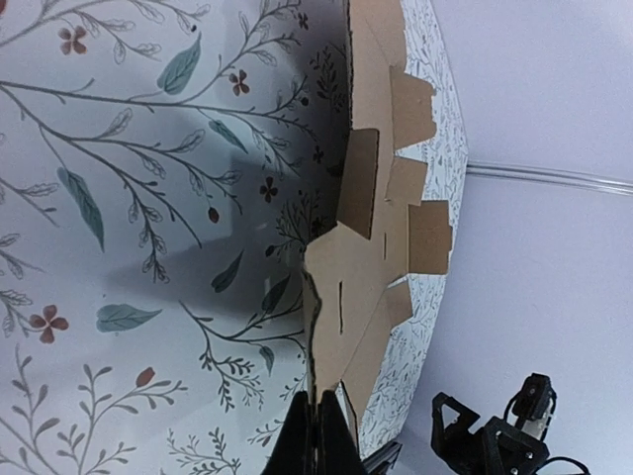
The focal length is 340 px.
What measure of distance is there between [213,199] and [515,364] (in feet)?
2.519

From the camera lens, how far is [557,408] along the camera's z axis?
0.549 m

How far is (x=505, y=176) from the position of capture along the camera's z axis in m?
0.793

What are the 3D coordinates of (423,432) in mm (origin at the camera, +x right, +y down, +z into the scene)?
(257, 467, 664)

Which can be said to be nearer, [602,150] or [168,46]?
[168,46]

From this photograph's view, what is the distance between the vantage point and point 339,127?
0.246m

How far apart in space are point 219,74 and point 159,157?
0.052 meters

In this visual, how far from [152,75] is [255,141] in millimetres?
69

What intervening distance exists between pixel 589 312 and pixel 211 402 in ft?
2.692

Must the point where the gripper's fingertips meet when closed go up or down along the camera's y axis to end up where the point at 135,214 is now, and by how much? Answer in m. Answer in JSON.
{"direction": "up", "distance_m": 0.060}

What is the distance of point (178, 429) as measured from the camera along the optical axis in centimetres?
15.1

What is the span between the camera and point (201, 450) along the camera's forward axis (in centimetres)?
16.6

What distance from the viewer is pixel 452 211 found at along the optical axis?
0.683 m

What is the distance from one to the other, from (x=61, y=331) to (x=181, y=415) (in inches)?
3.29

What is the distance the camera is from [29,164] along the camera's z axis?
0.276 ft

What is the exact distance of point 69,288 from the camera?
0.102 m

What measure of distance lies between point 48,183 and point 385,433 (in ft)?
2.020

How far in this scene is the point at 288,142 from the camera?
0.199 m

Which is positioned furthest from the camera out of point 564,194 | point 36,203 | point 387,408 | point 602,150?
point 564,194

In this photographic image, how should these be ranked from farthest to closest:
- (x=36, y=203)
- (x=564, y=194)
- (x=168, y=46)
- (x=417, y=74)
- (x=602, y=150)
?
(x=564, y=194), (x=602, y=150), (x=417, y=74), (x=168, y=46), (x=36, y=203)

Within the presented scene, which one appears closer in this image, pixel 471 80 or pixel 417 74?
pixel 417 74

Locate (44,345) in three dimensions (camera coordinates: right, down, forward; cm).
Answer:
(-10.0, 4.2, 9.3)

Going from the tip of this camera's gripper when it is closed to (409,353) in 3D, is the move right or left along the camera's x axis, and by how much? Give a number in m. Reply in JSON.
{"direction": "right", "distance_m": 0.168}

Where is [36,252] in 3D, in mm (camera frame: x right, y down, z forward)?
(-97, 7, 90)

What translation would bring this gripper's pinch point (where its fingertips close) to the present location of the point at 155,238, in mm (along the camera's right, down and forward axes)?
(-68, -50, 41)

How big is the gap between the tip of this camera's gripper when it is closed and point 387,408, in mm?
481

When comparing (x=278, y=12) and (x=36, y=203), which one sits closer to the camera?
(x=36, y=203)
